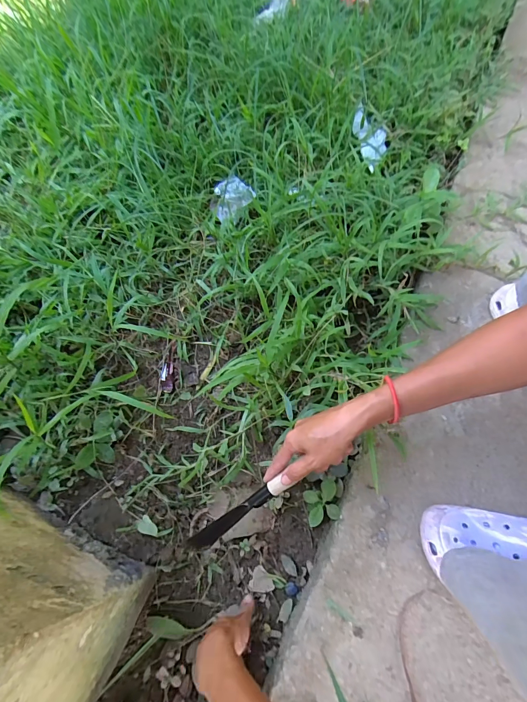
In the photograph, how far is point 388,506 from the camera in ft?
1.51

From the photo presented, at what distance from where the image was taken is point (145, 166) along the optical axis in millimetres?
679

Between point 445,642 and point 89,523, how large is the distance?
20.04 inches

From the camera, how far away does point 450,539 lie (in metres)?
0.40

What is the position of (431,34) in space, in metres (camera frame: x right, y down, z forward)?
(0.338, -0.638, 0.671)

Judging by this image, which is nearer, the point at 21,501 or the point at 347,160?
the point at 21,501

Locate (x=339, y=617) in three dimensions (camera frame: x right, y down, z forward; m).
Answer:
(0.094, 0.331, 0.413)

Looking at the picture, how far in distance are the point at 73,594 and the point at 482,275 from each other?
757mm

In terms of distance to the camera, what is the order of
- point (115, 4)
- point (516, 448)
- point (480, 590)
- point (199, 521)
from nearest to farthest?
point (480, 590) < point (516, 448) < point (199, 521) < point (115, 4)

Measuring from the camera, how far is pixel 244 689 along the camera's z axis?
29.9cm

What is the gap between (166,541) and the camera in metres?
0.55

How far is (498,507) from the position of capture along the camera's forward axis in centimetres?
45.9

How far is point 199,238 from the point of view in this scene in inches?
27.34

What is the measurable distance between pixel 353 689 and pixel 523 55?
4.524 feet

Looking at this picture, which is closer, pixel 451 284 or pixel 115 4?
pixel 451 284

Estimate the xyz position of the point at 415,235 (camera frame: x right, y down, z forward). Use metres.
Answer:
(0.266, -0.202, 0.583)

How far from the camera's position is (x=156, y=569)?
0.53 metres

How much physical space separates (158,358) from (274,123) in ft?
1.90

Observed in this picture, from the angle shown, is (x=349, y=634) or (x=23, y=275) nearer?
(x=349, y=634)

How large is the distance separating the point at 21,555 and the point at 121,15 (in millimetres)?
1097

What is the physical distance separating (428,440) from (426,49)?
82.1 centimetres

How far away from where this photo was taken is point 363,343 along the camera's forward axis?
2.094ft

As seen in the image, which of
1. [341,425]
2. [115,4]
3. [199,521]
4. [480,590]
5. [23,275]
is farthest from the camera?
[115,4]
